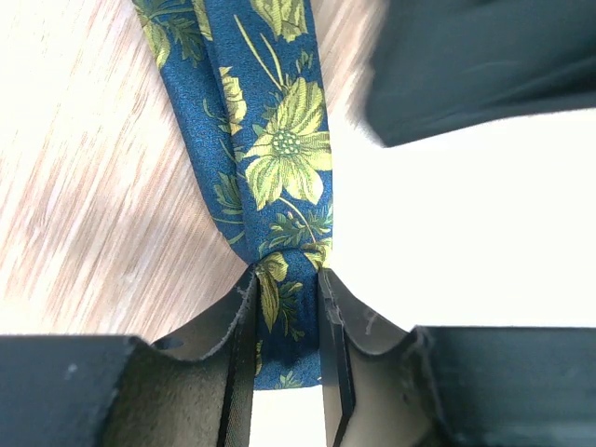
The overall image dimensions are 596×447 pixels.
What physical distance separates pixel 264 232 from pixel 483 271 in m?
0.099

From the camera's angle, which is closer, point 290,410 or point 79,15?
point 79,15

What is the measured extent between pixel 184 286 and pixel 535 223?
0.498 ft

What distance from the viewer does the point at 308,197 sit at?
134 millimetres

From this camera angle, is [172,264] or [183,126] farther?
[172,264]

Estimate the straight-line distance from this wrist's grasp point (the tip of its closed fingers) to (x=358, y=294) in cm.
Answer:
3.3

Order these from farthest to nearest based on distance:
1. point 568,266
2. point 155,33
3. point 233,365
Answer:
1. point 568,266
2. point 155,33
3. point 233,365

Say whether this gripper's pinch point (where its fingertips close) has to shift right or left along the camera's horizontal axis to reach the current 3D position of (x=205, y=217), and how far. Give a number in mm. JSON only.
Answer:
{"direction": "left", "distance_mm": 34}

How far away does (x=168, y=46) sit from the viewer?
0.120 m

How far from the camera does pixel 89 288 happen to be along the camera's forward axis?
149mm

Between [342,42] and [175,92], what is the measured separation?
62 mm

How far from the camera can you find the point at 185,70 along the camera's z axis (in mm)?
123

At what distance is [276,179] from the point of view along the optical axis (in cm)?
13.0

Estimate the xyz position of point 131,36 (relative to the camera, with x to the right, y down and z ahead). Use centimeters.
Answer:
(-5.9, -6.6, 12.7)

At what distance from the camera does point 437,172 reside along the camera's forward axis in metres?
0.148

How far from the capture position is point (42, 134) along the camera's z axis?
133mm

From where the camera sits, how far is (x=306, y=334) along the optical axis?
134 millimetres

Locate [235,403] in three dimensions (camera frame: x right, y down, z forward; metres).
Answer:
(-0.013, 0.037, 0.075)

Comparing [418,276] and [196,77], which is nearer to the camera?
[196,77]

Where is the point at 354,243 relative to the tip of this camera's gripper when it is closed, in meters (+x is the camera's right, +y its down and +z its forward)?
(0.026, -0.011, 0.003)

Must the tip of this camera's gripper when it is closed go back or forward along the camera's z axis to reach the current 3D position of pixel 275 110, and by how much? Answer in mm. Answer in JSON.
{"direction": "back", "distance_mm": 25}

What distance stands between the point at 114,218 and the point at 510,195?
0.532 ft

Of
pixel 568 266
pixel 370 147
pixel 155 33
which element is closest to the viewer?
pixel 155 33

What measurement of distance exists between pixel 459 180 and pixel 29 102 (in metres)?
0.166

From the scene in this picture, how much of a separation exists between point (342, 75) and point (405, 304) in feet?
0.325

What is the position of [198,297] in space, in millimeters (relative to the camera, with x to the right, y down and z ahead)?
(-42, 30, 153)

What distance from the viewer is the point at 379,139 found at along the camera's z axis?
142mm
